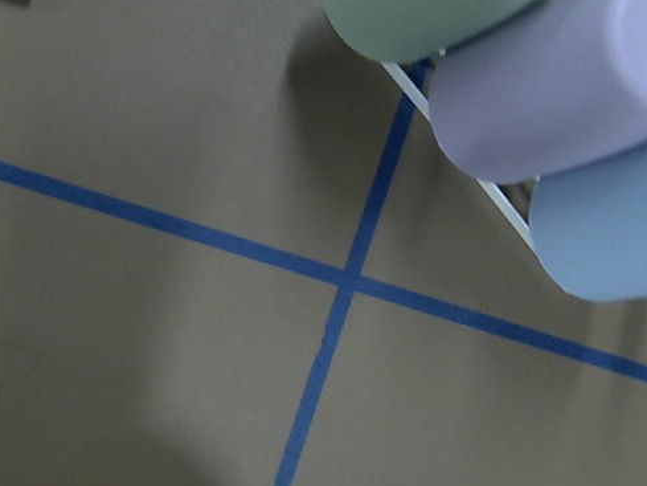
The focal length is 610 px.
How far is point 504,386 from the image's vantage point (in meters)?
0.364

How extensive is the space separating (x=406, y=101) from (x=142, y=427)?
0.237 metres

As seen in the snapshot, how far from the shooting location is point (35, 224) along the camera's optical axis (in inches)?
12.80

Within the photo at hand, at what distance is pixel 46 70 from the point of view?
32.6cm

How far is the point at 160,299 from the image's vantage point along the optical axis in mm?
335

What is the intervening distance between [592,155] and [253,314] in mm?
189

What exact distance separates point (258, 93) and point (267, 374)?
0.158m

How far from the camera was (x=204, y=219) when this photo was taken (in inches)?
13.32

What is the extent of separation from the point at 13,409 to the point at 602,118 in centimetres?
31.7

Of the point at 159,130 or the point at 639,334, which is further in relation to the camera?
the point at 639,334

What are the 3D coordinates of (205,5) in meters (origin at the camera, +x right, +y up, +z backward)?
(-0.065, 0.130, -0.338)

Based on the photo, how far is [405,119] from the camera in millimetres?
355

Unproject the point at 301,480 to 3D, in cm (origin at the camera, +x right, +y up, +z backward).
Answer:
(-1.3, -13.6, -34.7)

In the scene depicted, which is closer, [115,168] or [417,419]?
[115,168]

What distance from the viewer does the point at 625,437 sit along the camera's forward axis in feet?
1.231

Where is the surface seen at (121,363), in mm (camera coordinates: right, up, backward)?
(-112, -67, -332)

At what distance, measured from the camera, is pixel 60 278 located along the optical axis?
327mm

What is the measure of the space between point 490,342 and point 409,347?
0.159ft

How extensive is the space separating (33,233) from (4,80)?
83mm

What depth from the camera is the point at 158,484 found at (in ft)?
1.098

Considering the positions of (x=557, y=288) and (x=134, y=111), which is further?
(x=557, y=288)
